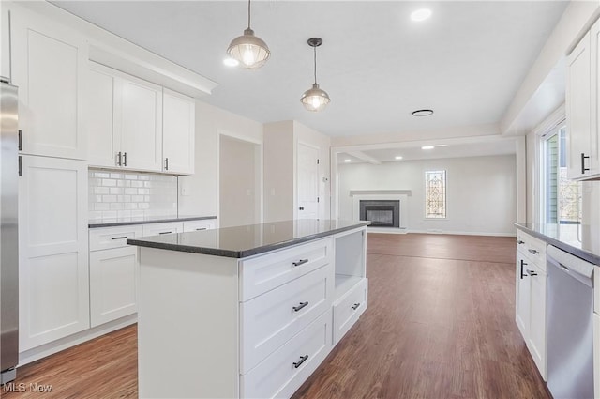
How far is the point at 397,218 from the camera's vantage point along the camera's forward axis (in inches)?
407

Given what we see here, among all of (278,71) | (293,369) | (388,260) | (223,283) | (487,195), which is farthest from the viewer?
(487,195)

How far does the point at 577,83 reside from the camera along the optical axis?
1980 mm

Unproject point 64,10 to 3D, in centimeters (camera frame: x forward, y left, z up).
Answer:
(219, 166, 133)

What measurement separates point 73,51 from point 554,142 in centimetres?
537

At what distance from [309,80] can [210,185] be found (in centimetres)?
197

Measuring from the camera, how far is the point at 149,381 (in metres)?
1.50

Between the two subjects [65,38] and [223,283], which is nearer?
[223,283]

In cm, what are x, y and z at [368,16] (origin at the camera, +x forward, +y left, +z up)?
(225, -50, 133)

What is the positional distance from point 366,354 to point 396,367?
23 centimetres

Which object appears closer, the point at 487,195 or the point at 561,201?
the point at 561,201

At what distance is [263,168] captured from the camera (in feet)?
17.7

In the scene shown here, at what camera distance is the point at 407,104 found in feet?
13.9

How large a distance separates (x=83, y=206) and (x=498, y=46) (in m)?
3.61

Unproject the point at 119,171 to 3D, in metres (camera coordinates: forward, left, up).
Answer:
(3.16, 1.84, 0.29)

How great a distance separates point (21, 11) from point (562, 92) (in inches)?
172

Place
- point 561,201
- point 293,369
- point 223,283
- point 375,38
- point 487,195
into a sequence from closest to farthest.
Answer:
1. point 223,283
2. point 293,369
3. point 375,38
4. point 561,201
5. point 487,195

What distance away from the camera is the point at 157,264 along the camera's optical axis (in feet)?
4.79

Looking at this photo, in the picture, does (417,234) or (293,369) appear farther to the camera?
(417,234)

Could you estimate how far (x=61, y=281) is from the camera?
2195 millimetres

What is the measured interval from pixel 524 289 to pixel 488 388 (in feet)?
2.68

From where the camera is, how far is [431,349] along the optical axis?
7.52 feet

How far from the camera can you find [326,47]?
8.84 feet
